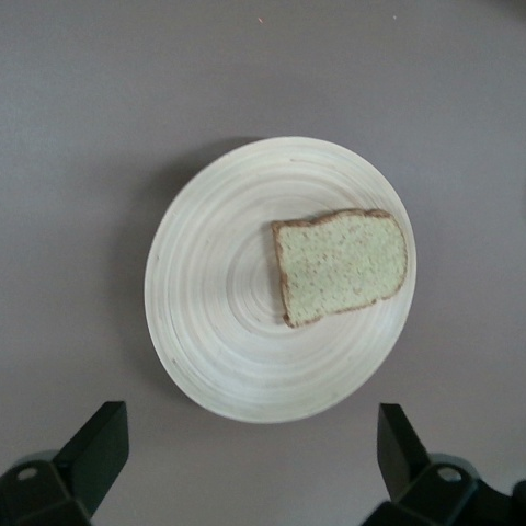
- How far must you still advance to be level with the slice located at (343, 260) in cm? Leave out the unit.
= 30.0
- For alignment with the slice located at (343, 260), is a rightward move of the end effector required? Answer yes or no.
= Yes
- Sighting down the gripper, is the plate located at (226, 345) within 2.9cm of that line? Answer yes or no.
= No
- how much further does the gripper need to advance to be level with the plate located at (226, 345)
I need it in cm. Leave out the unit.
= 28.3
